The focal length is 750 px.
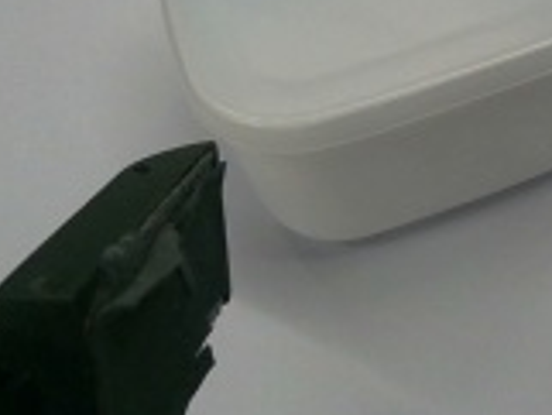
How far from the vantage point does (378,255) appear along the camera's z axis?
0.212 meters

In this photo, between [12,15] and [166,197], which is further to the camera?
[12,15]

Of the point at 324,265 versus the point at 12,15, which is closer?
the point at 324,265

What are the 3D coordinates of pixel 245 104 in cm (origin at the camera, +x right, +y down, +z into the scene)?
(-0.6, -2.2, 16.6)

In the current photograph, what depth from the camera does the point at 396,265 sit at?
0.209 m

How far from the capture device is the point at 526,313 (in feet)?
0.628

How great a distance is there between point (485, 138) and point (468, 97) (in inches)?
0.91

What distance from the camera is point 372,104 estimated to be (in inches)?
6.25

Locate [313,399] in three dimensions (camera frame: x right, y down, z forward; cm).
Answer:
(1.1, 4.9, 19.7)

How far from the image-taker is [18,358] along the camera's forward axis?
7.3 cm

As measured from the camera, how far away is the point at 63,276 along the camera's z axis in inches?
2.89

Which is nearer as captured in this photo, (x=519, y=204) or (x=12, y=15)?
(x=519, y=204)

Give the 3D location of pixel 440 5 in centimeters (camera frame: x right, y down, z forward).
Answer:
(3.8, -4.7, 16.8)

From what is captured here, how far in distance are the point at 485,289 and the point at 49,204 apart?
0.140 metres

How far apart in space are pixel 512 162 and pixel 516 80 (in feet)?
0.123

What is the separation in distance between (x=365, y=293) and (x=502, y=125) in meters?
0.062

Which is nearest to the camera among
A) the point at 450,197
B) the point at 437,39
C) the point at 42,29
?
the point at 437,39

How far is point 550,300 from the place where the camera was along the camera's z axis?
191 millimetres

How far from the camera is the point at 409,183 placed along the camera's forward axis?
0.188 metres

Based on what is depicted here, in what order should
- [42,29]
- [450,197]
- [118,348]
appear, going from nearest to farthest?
[118,348] → [450,197] → [42,29]

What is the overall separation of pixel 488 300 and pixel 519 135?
0.046 meters

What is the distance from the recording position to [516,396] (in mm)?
182
